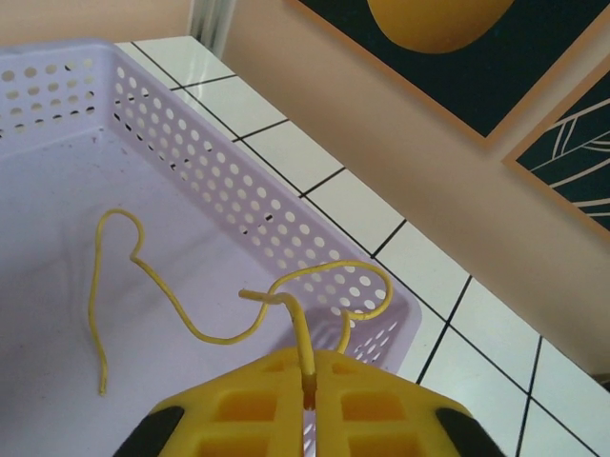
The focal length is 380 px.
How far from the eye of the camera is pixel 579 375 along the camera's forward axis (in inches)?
16.09

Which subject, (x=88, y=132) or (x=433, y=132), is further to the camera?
(x=433, y=132)

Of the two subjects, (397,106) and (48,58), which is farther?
(397,106)

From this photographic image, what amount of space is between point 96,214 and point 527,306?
505mm

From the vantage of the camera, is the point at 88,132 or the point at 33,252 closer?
the point at 33,252

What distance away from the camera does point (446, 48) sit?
413mm

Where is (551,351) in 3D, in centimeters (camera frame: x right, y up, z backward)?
(27.6, -13.5, -41.5)

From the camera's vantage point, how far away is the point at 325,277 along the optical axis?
0.296 m

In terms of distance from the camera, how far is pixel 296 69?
52.3 centimetres

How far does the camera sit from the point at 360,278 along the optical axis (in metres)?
0.277

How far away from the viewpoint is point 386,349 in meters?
0.232

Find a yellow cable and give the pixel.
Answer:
(191, 324)

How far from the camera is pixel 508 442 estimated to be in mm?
320

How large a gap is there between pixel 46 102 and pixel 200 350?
0.232 metres

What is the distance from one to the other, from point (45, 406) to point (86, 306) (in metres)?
0.064

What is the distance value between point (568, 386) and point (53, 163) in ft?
1.767

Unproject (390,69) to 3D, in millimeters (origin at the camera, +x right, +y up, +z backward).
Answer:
(106, 195, -456)

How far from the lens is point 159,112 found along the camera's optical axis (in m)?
0.313
